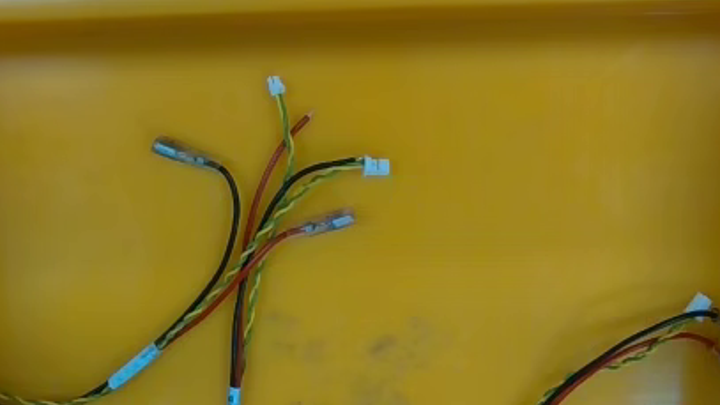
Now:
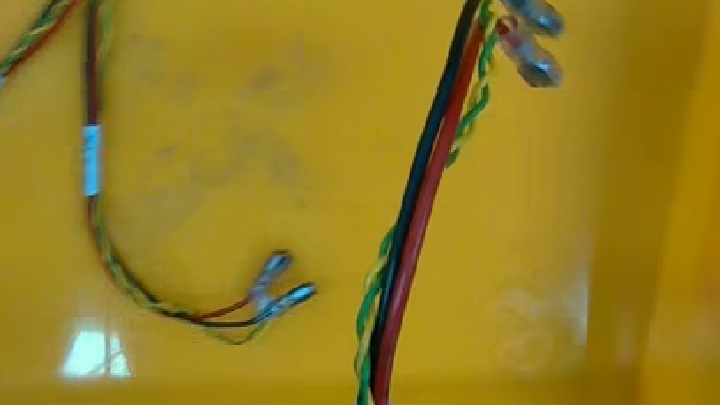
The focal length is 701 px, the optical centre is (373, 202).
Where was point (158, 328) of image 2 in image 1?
out of view
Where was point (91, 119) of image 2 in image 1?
[233, 382]
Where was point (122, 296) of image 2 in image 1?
out of view
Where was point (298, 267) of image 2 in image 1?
out of view
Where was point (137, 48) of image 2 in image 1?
[276, 325]
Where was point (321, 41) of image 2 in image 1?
[434, 315]
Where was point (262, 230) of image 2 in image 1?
out of view
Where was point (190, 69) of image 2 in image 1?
[320, 341]
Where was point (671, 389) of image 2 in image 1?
out of view
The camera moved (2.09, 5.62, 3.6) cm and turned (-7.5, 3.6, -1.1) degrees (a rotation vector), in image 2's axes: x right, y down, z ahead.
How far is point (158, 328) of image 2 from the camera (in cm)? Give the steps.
Same point in image 1: out of view, so can't triangulate
Depth by eye ≈ 24.9 cm
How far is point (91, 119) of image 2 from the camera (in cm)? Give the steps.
Same point in image 1: (233, 382)
Lens distortion: small
With the camera's turn undone = (233, 382) rotated by (7.5, -3.6, 1.1) degrees = (188, 286)
Disparity in y = 286 - 119 = 167 px
Pixels from centre = 286 - 202 = 84 px
Depth = (focal length · move down - pixels from centre · move ahead) / disparity = (701 · 5.62 - 84 · 3.6) / 167 = (3939.62 - 302.4) / 167 = 3637.22 / 167 = 21.8 cm
